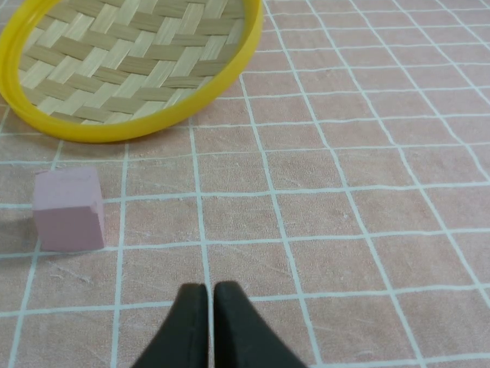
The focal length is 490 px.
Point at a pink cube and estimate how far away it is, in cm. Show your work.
Pixel: (68, 202)
Edge pixels: (64, 169), (71, 250)
Apparent size = √((71 - 64)² + (250 - 169)²) = 81 px
Actual size ≈ 4.7 cm
Depth = focal length · actual size / apparent size = 490 · 4.7 / 81 = 28.4 cm
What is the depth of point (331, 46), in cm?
47.3
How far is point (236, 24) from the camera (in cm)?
39.4
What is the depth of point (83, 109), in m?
0.384
